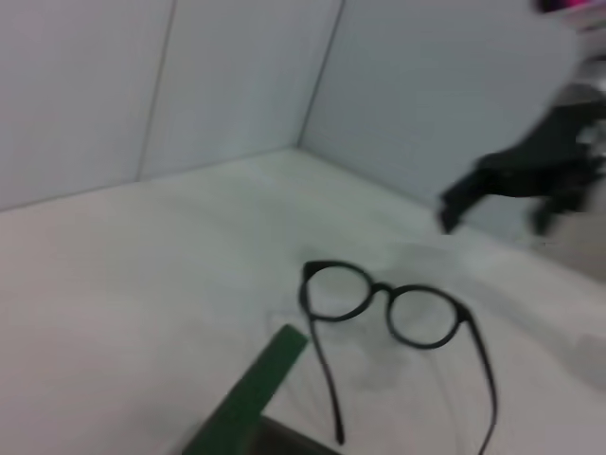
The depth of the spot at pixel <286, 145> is 91.7 cm.
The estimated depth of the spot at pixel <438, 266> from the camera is 68.0 cm.
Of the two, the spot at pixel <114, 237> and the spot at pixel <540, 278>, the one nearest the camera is the spot at pixel <114, 237>.
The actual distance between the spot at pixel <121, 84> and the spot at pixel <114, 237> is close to 13.8 cm.
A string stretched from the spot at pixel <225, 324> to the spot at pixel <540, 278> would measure 48.6 cm.
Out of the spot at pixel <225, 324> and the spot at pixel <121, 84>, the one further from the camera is the spot at pixel <121, 84>.
